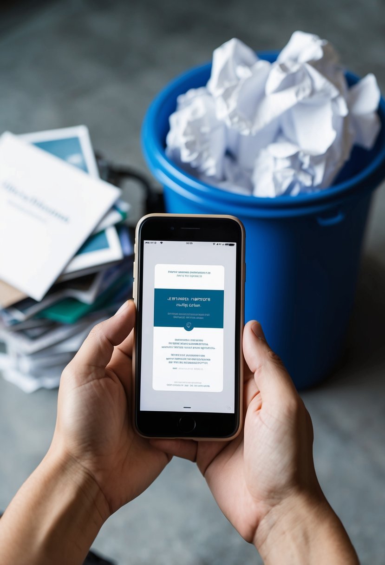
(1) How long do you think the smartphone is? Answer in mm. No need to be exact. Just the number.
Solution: 140
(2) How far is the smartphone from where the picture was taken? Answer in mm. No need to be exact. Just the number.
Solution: 562
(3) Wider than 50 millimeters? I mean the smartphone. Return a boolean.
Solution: True
